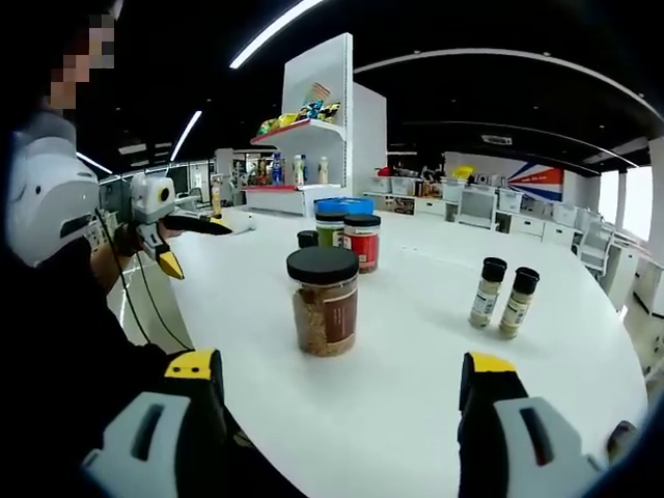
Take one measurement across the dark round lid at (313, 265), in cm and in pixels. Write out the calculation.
Real span ≈ 7.8 cm
Opposite edges: (286, 265), (358, 265)
Span in the image = 358 − 286 = 72 px
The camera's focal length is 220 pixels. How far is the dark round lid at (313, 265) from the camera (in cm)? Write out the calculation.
Depth = focal length × real span ÷ span in the image = 220 × 7.8 ÷ 72 = 23.8 cm
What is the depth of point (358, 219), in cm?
47.3
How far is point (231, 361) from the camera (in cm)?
23.2
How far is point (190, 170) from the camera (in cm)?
510.7
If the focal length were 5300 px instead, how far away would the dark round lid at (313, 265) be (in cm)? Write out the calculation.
Depth = focal length × real span ÷ span in the image = 5300 × 7.8 ÷ 72 = 574.2 cm
